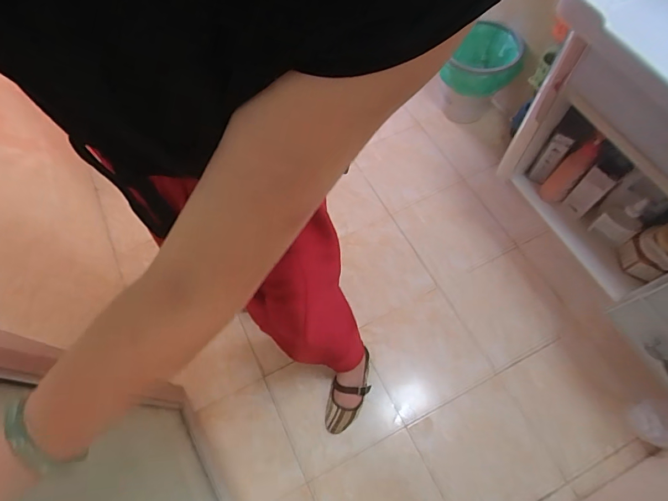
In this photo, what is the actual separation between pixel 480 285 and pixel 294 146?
1.17 metres

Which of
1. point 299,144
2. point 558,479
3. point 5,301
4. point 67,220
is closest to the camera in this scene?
point 299,144

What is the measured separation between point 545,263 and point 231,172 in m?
1.21

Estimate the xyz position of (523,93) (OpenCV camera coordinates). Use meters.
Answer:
(0.625, -0.519, 1.344)

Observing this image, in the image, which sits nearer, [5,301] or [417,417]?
[5,301]

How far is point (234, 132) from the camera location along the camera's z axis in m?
0.22

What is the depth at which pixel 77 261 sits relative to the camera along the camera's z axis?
3.653 ft

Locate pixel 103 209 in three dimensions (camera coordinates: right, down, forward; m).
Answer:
(-0.831, -0.148, 1.466)

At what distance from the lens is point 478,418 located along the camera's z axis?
109.5 centimetres

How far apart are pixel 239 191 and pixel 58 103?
1.080 feet

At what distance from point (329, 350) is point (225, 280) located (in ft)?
2.00

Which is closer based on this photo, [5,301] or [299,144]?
[299,144]

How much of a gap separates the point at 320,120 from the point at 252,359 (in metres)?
1.11

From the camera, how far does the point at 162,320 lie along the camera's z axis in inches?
10.85

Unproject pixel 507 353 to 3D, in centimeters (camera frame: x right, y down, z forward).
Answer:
(50.0, 29.7, 117.1)

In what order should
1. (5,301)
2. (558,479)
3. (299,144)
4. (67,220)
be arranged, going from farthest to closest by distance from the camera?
(67,220) → (558,479) → (5,301) → (299,144)

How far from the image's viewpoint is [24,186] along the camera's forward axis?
1.03 meters

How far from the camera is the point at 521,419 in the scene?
109.9cm

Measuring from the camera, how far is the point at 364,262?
1.33 meters

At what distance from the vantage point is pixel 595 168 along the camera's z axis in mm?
844

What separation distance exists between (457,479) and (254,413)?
566mm

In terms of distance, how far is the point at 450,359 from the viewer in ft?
3.85
